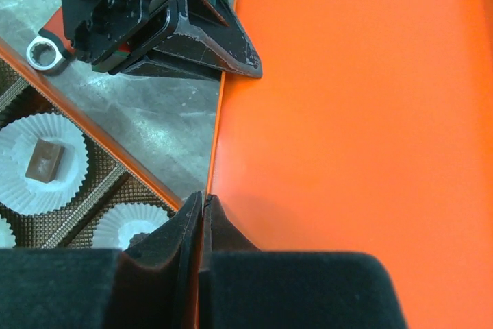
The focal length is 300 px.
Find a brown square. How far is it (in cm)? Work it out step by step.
Position in the image: (44, 161)
Opposite edges: (38, 180), (51, 142)
Span in the image = √((51 - 38)² + (180 - 142)²) = 40 px
True span ≈ 3.5 cm
Distance from the camera = focal length · true span / span in the image = 300 · 3.5 / 40 = 26.2 cm
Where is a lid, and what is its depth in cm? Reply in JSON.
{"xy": [357, 151], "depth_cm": 18.3}
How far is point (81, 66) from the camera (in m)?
0.29
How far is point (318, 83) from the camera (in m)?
0.19
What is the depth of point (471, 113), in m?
0.18
